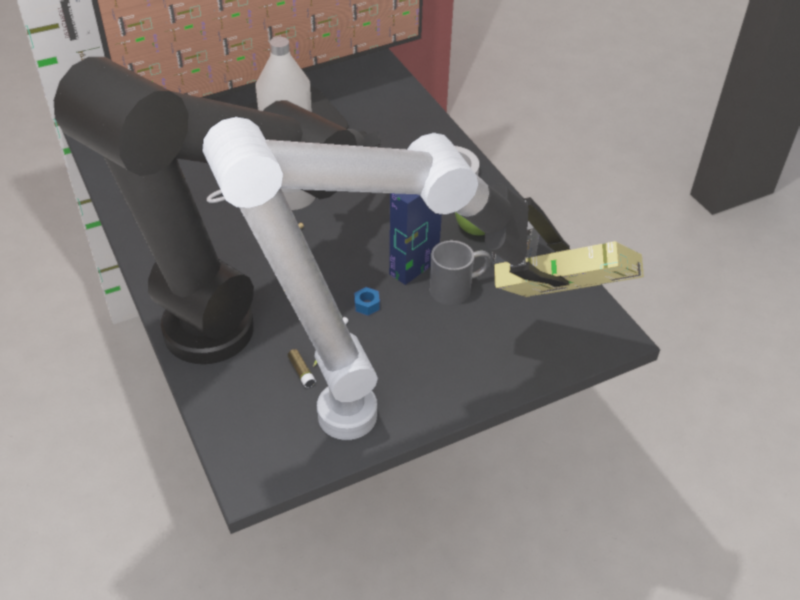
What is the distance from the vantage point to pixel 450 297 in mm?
1523

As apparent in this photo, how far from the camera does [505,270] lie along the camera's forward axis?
135.9 cm

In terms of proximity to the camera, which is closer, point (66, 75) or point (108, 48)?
point (66, 75)

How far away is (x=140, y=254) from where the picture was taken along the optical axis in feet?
5.26

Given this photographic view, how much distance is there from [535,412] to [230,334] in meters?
0.92

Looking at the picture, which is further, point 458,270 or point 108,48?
point 108,48

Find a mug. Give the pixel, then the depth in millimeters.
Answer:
[454,279], 1493 millimeters

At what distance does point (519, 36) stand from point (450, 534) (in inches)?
76.93

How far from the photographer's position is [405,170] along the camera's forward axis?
3.461 feet

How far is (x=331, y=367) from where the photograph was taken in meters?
1.25

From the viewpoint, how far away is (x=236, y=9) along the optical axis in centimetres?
165.0

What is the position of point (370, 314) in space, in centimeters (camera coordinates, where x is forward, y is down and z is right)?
(151.6, 2.3, -4.7)

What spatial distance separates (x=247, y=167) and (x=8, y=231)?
1.81 meters

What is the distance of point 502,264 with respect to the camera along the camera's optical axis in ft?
4.47

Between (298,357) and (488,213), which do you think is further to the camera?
(298,357)

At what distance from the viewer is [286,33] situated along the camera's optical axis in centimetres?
173.3

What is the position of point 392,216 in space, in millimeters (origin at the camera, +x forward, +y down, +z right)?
(1484, -131, -12)

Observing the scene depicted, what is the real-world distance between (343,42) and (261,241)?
2.849 ft

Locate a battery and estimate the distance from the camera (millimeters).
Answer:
[301,368], 1413 millimeters
